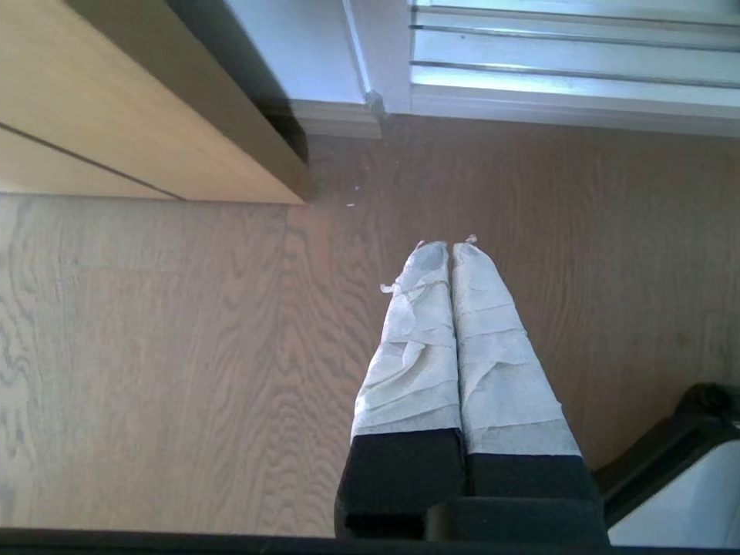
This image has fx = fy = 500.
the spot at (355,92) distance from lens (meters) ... 0.531
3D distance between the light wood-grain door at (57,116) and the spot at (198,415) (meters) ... 0.412
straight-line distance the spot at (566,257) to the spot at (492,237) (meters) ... 0.094
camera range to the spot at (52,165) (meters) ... 0.463
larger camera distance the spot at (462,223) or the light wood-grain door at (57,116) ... spot at (462,223)
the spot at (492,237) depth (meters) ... 0.604
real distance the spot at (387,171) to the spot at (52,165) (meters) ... 0.346
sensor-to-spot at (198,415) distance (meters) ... 0.628
